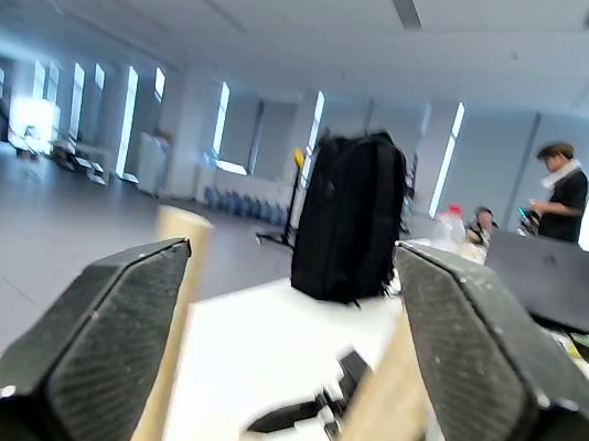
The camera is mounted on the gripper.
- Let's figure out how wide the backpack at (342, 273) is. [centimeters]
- Around 25.1 centimeters, I'd say.
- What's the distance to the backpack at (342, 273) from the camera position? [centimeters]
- 81.8 centimeters.
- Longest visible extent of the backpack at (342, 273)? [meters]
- Roughly 0.404 meters.
